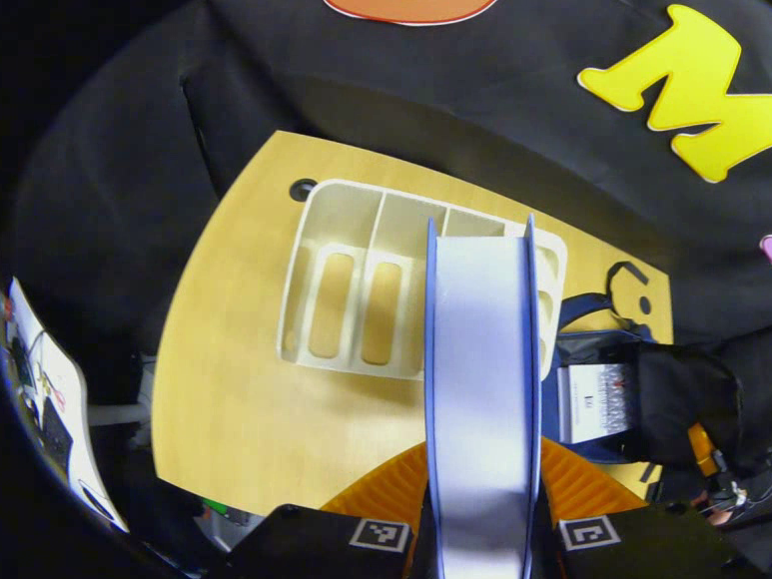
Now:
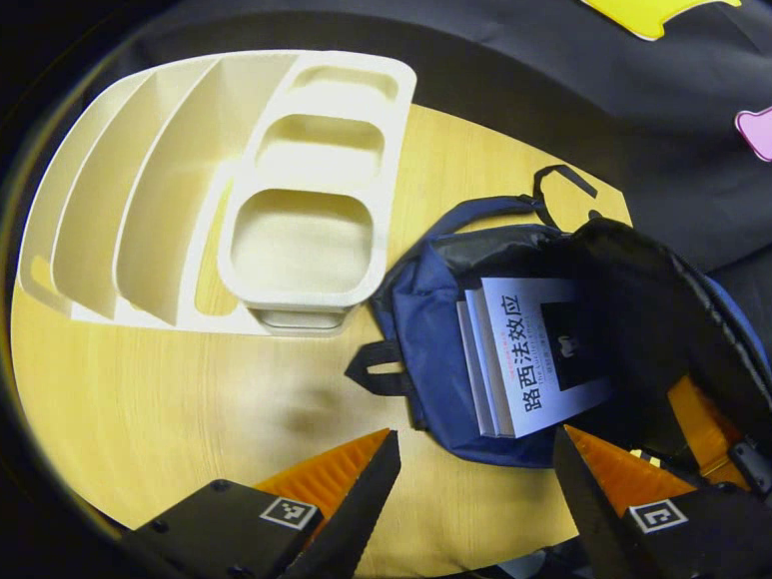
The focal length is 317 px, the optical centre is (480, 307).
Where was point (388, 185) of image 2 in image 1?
[555, 329]
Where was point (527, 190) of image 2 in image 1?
[602, 286]
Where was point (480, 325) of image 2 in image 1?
[572, 386]
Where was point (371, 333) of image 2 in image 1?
hidden
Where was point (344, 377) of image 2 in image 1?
hidden
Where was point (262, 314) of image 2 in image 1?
hidden
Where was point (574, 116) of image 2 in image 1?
[644, 232]
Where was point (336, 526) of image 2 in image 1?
on the gripper
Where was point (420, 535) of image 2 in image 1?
hidden
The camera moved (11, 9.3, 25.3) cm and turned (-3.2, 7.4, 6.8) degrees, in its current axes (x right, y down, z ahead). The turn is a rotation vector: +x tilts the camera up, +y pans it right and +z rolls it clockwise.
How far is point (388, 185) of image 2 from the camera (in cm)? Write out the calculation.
Match in image 1: (555, 329)
Lens distortion: too large to triangulate
Estimated depth: about 18.9 cm
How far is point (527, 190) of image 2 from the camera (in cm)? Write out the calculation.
Match in image 1: (602, 286)
Lens distortion: too large to triangulate
Estimated depth: about 49.4 cm
